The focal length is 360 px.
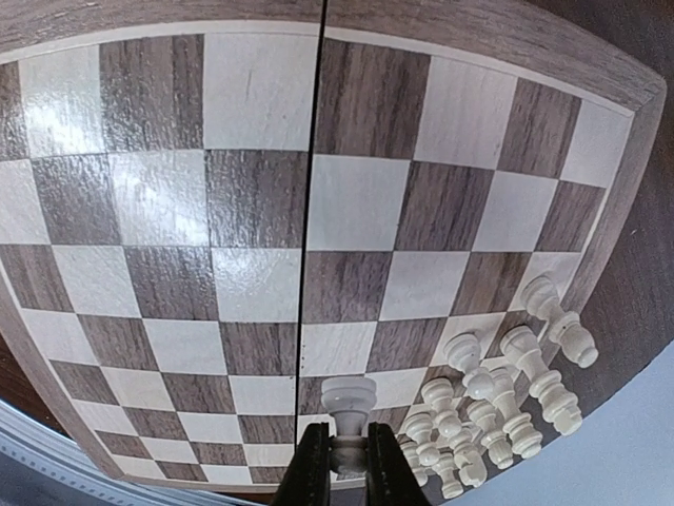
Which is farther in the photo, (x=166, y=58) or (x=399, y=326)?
(x=399, y=326)

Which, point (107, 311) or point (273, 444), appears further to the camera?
point (273, 444)

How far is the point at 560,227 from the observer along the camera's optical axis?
12.2 centimetres

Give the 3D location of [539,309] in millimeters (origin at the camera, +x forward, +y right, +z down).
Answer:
(129, 80, 24)

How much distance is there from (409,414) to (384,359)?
54mm

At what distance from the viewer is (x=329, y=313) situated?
0.409 ft

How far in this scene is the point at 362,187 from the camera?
4.00 inches

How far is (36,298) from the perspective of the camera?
103 millimetres

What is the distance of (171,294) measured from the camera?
111 millimetres

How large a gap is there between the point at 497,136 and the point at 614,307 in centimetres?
19.7

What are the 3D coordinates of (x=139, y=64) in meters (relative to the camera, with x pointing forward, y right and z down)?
(0.073, -0.052, -0.047)

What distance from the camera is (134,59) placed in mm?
72

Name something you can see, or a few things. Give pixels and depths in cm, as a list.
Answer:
- board (253, 211): 10.0 cm

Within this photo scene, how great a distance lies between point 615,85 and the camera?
0.306 feet

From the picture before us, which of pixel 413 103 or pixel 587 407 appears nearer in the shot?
pixel 413 103

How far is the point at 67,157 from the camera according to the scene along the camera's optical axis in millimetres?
81

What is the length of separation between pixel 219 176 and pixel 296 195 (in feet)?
0.073

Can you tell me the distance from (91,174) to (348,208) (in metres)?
0.078
